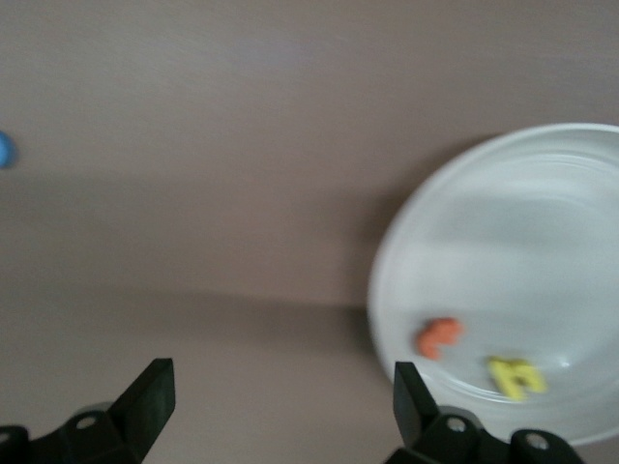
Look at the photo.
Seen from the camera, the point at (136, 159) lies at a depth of 24 cm.
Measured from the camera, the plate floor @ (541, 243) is 22 cm away.
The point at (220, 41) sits 22 cm from the camera.
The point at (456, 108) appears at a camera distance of 21 cm.
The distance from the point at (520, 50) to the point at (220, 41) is 17 cm.
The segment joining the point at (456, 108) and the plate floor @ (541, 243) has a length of 10 cm.
